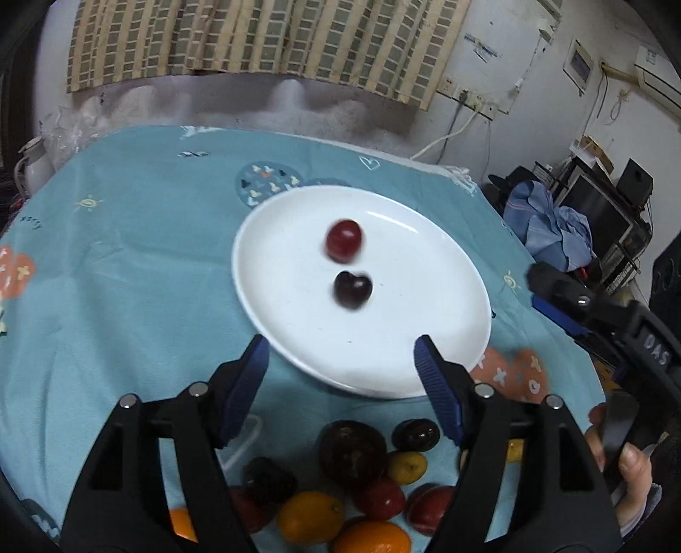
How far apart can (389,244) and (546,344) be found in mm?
257

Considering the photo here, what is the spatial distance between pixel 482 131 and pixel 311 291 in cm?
119.6

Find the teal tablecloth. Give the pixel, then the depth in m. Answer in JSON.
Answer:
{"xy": [127, 264], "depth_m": 0.185}

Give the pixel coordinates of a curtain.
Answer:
(255,38)

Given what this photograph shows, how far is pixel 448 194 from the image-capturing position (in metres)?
0.47

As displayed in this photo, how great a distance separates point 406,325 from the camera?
0.23 meters

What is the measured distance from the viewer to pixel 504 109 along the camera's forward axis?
2.851 feet

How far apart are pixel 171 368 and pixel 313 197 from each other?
229mm

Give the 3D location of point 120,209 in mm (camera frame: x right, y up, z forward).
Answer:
(-262, 72, 223)

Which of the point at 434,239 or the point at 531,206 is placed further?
the point at 531,206

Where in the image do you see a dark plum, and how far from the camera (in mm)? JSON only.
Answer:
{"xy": [353, 289], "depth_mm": 216}

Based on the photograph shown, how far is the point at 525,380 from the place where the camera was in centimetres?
21.5

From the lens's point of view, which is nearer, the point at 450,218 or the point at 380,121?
the point at 450,218

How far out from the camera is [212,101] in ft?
2.37

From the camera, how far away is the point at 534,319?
28.3 cm

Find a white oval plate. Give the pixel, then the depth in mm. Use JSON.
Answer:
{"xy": [297, 323], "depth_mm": 200}

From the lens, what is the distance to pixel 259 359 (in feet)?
0.32

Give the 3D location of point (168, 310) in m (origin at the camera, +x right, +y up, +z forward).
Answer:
(-0.137, -0.033, 0.175)

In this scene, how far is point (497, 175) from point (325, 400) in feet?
4.55

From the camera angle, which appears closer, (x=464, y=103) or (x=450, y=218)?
(x=450, y=218)

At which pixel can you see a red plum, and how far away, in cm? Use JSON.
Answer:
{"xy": [344, 240], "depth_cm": 24.7}

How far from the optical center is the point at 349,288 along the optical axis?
217 millimetres
